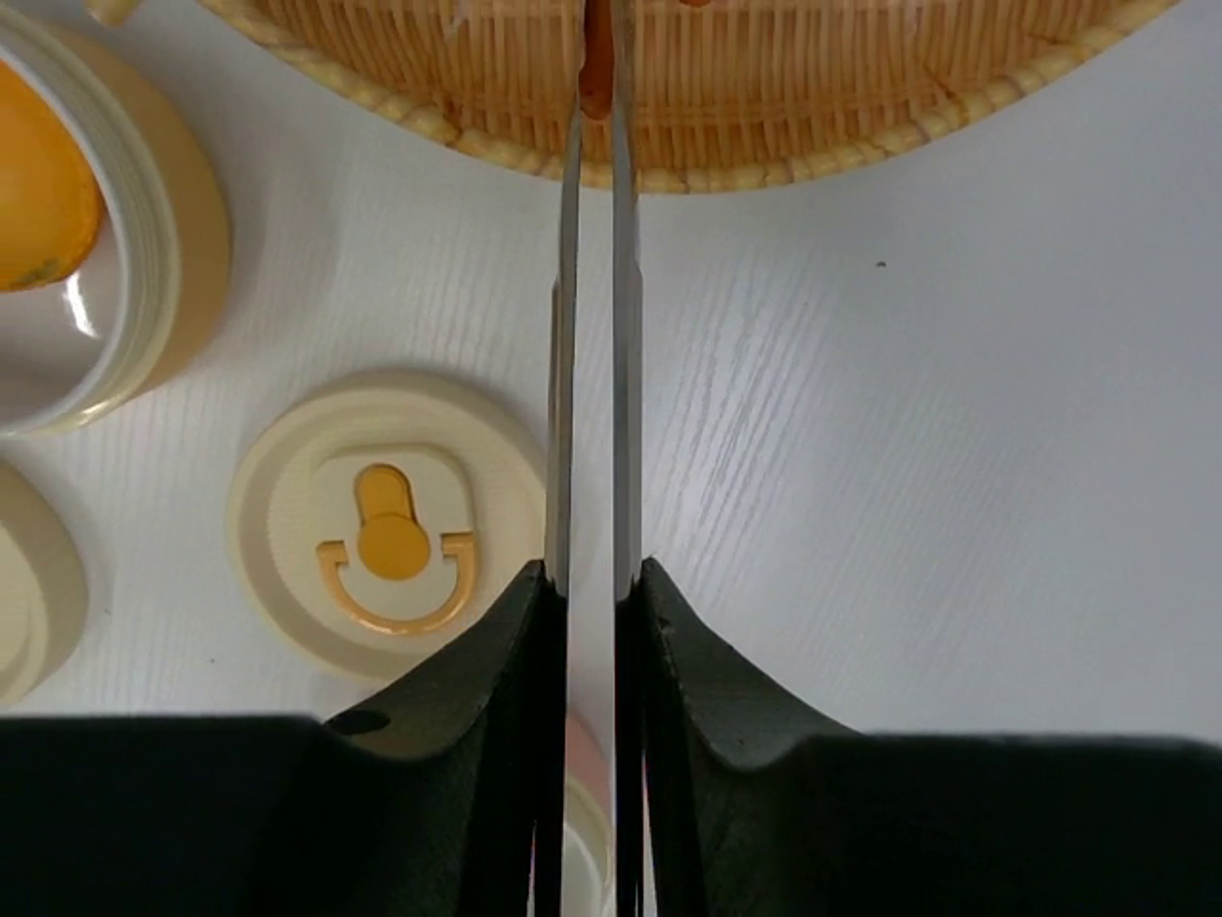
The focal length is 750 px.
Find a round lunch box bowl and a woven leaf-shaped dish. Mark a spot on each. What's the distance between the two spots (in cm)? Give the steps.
Round lunch box bowl: at (73, 333), depth ≈ 23.1 cm
Woven leaf-shaped dish: at (760, 94), depth ≈ 21.8 cm
Offset in the image plane ≈ 22.2 cm
Depth offset = 23.1 − 21.8 = 1.3 cm
Distance = √(offset in the image plane² + depth offset²) = √(22.2² + 1.3²) = 22.2 cm
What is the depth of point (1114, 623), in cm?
29.0
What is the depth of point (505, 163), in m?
0.20
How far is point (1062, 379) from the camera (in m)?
0.26
